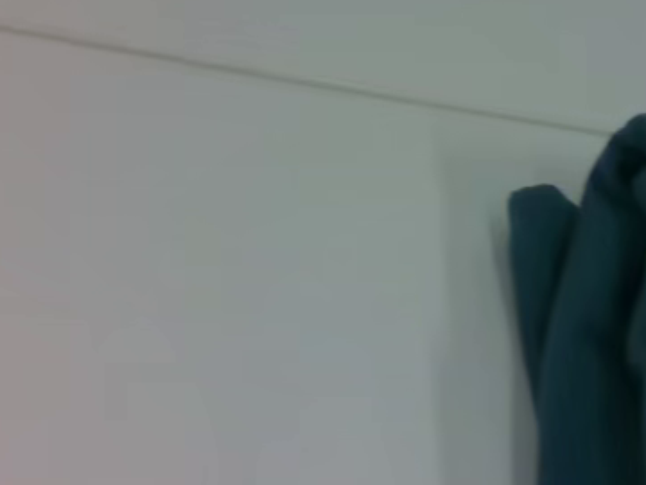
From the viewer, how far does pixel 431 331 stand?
0.839 ft

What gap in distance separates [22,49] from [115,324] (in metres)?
0.09

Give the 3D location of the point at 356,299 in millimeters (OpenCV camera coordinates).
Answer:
(8, 13, 257)

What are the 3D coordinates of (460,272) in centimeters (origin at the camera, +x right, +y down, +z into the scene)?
(3.4, 0.7, 26.9)

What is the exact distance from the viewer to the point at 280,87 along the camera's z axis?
30.0 centimetres

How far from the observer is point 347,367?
0.799 ft

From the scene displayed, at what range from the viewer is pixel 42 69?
28.6 cm

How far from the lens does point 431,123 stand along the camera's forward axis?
30.0 centimetres

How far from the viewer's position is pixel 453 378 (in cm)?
24.8

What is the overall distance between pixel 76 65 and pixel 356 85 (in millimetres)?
74

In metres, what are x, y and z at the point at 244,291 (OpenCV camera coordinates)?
(-0.018, 0.011, 0.252)

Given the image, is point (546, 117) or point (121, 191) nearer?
point (121, 191)

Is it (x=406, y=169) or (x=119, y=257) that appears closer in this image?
(x=119, y=257)

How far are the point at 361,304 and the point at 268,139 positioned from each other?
0.183ft

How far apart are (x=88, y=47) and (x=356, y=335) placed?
0.11 meters

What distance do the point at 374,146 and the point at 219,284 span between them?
63 millimetres

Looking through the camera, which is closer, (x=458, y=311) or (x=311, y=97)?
(x=458, y=311)

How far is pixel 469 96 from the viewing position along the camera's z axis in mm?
312

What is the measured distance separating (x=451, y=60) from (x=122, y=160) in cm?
10.6

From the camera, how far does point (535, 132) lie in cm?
30.9

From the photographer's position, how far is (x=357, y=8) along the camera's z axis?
32.7 centimetres
